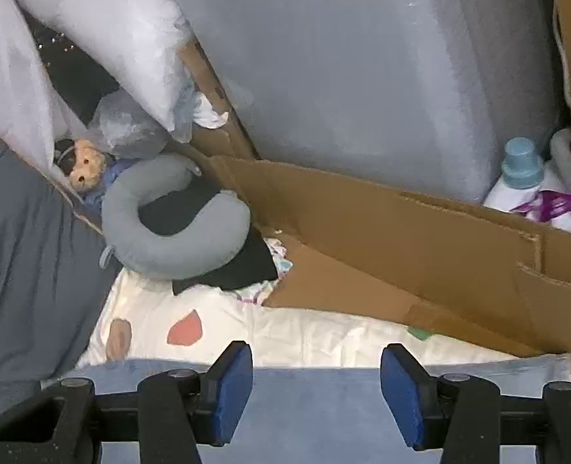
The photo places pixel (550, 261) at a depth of 481 mm.
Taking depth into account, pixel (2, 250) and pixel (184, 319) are 398 mm apart.
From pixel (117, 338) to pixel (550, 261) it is 791 mm.
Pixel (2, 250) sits 853 mm from the camera.
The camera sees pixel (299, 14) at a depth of 516 mm.
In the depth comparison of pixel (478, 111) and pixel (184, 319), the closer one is pixel (478, 111).
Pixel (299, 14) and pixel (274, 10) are 38 mm apart.
